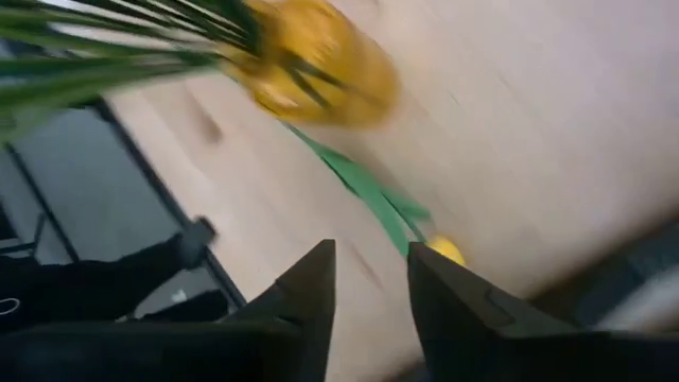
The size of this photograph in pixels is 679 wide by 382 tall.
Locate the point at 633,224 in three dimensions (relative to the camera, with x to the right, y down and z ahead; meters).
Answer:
(0.168, 0.018, 0.193)

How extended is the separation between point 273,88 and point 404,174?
11.8 cm

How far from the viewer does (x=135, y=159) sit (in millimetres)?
355

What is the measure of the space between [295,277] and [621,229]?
0.694 ft

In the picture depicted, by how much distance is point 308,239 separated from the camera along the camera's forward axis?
0.282 m

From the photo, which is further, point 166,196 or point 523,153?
point 166,196

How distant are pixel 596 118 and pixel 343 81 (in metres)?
0.149

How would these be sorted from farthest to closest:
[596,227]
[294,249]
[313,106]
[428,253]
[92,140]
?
[92,140], [294,249], [596,227], [313,106], [428,253]

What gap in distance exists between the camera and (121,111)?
35.5cm

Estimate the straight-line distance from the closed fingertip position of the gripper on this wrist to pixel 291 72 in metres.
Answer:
0.094

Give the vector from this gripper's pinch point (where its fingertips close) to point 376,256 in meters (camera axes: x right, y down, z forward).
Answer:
(0.016, 0.030, 0.150)

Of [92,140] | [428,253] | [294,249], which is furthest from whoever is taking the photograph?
[92,140]

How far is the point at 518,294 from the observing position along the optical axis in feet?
0.731

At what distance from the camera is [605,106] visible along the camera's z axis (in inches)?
7.55

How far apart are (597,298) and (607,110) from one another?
106 millimetres

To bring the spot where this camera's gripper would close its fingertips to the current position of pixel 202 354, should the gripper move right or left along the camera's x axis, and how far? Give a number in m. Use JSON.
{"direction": "left", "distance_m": 0.024}

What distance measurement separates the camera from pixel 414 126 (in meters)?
0.236

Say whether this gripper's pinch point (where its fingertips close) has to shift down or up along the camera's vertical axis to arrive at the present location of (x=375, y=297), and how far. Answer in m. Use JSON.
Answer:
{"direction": "down", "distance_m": 0.063}

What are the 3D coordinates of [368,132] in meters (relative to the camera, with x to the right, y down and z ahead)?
(0.020, -0.044, 0.250)

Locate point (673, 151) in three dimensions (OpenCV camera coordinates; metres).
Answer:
(0.180, -0.022, 0.183)

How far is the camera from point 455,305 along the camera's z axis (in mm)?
69

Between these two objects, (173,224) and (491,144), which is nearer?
(491,144)

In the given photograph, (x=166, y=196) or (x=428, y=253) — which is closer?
(x=428, y=253)

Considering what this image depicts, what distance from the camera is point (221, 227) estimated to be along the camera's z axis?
0.319m

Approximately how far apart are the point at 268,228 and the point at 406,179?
5.06 inches

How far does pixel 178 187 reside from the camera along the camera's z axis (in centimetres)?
33.4

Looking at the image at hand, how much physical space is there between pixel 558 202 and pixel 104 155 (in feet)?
1.418
